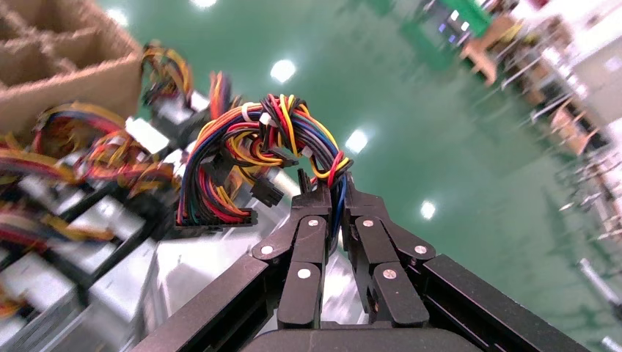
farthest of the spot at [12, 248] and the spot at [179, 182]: The spot at [179, 182].
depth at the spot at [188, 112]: 55 centimetres.
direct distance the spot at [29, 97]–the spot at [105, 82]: 11 centimetres.
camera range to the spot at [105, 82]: 47 centimetres.
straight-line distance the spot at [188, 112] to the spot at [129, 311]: 32 centimetres.
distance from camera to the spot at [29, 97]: 38 centimetres.
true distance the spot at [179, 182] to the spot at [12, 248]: 19 centimetres.
